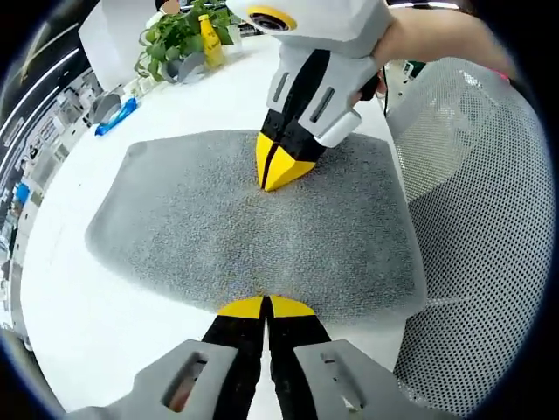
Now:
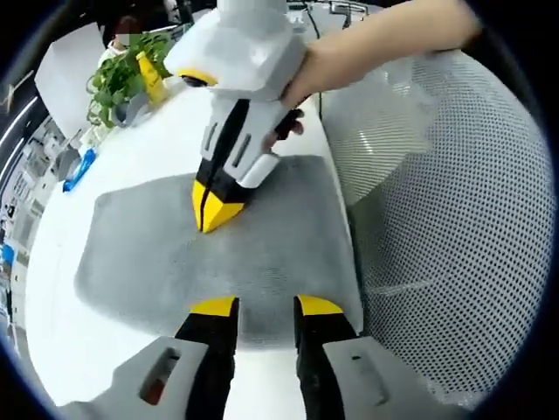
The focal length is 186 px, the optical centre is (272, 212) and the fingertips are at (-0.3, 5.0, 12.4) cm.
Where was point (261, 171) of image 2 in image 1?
[343, 131]
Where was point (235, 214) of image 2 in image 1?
[303, 175]
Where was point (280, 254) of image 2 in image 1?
[349, 228]
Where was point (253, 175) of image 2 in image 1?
[335, 133]
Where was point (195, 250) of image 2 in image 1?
[252, 208]
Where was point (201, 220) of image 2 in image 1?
[264, 176]
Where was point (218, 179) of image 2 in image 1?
[292, 133]
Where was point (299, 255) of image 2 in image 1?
[368, 235]
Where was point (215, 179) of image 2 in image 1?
[286, 134]
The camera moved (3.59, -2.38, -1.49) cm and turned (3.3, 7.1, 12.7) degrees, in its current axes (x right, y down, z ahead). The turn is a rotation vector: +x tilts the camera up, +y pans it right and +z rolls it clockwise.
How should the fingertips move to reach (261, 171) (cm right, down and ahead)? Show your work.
In image 1: (343, 131)
Lens distortion: too large to triangulate
Depth ≈ 13.1 cm
Right of the camera = (x - centre x) * depth / focal length = (261 - 272) * 13.1 / 186 = -0.8 cm
Down from the camera = (y - centre y) * depth / focal length = (171 - 212) * 13.1 / 186 = -2.9 cm
Offset = (right, down, depth) - fingertips = (-0.8, -2.9, 13.1) - (-0.3, 5.0, 12.4) = (-0.5, -7.9, 0.7) cm
Is that point where the fingertips would close? no
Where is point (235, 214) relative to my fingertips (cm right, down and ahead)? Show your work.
In image 1: (303, 175)
Lens distortion: small
Without the rotation = (303, 175) rotated by (-3.3, -7.1, -12.7) degrees = (272, 183)
Disparity in x = 272 - 235 = 37 px
Pixels from centre = 272 - 272 = 0 px
Depth = (focal length * move right - pixels from centre * move ahead) / disparity = (186 * 3.59 - 0 * (-1.49)) / 37 = (667.74 - 0) / 37 = 667.74 / 37 = 18.0 cm
Right of the camera = (x - centre x) * depth / focal length = (235 - 272) * 18.0 / 186 = -3.6 cm
Down from the camera = (y - centre y) * depth / focal length = (214 - 212) * 18.0 / 186 = 0.2 cm
Offset = (right, down, depth) - fingertips = (-3.6, 0.2, 18.0) - (-0.3, 5.0, 12.4) = (-3.3, -4.8, 5.6) cm
Is that point where the fingertips would close? no
